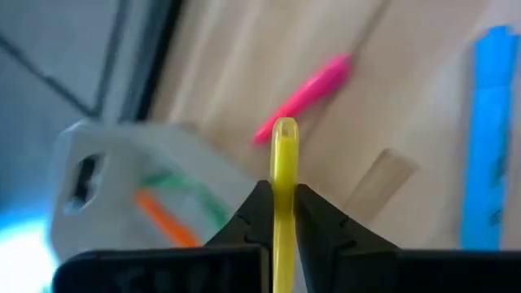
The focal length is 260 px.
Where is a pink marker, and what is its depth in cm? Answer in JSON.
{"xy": [331, 76], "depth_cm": 15.9}
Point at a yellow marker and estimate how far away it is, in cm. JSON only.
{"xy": [285, 138], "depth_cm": 9.9}
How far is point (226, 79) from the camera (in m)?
0.198
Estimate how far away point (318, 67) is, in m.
0.169
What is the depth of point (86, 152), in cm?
18.4
